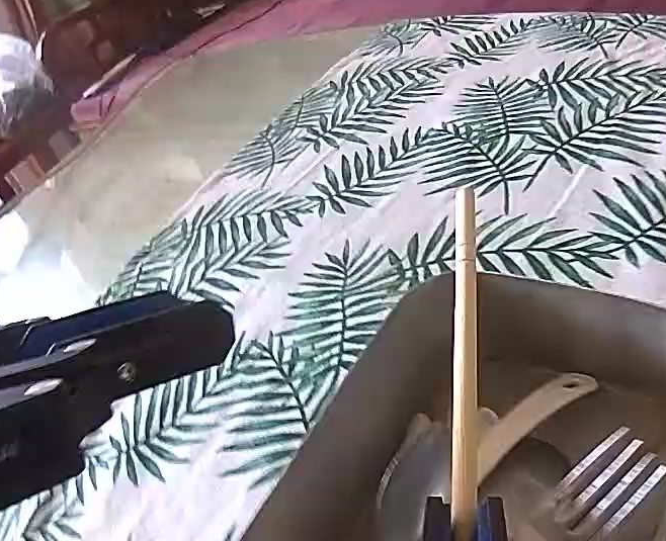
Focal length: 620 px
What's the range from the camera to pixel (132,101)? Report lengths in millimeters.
874 millimeters or so.
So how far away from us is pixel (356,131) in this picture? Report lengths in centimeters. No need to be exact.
It's 49 centimeters away.
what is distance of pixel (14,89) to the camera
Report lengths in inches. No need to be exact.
64 inches or so.
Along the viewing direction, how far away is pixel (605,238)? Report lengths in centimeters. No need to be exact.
Its depth is about 30 centimeters.
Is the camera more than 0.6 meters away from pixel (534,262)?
no
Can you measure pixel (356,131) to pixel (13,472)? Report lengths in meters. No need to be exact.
I'd say 0.42 meters.
